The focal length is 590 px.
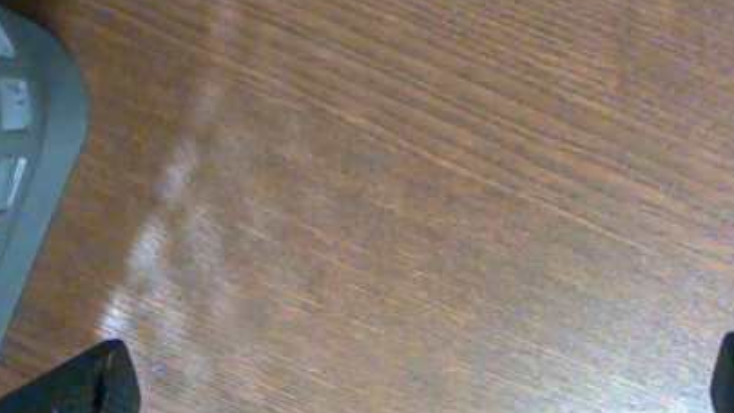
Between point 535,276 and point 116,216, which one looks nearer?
point 535,276

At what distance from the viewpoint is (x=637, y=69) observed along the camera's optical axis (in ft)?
0.684

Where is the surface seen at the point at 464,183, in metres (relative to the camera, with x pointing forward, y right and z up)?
(0.231, 0.039, 0.009)

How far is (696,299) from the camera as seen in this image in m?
0.219

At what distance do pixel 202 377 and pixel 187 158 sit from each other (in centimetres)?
9.7

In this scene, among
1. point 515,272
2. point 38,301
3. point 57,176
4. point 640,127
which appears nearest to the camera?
point 640,127

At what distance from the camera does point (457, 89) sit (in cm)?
22.5

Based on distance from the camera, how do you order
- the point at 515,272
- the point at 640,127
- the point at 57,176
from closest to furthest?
1. the point at 640,127
2. the point at 515,272
3. the point at 57,176

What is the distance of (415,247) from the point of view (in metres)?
0.241

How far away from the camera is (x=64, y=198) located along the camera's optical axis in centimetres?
27.3

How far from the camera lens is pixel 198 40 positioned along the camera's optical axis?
0.805 feet

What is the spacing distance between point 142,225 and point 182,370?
6.7 centimetres

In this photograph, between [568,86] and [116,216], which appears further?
[116,216]

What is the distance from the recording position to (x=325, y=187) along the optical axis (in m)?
0.245

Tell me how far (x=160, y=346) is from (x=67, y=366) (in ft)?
0.657

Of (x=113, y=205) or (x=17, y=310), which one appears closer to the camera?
(x=113, y=205)

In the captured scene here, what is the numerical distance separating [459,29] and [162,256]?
0.523 ft

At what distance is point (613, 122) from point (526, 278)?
2.75 inches

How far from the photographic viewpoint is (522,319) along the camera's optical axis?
0.774 ft

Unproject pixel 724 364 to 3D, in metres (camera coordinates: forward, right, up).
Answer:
(0.088, 0.056, -0.025)

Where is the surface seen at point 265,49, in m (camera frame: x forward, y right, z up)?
(0.240, -0.041, 0.064)

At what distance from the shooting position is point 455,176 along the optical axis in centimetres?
23.1

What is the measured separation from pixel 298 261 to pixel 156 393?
0.093 metres
